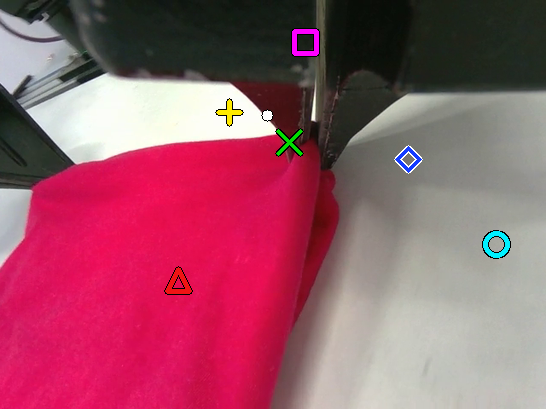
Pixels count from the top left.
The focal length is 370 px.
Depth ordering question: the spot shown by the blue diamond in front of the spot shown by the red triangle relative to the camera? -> Yes.
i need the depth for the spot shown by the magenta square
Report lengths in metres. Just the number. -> 0.031
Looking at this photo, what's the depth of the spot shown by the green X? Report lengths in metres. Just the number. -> 0.113
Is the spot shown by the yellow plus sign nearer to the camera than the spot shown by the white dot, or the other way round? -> spot shown by the white dot
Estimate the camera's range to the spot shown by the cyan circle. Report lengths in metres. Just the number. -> 0.096
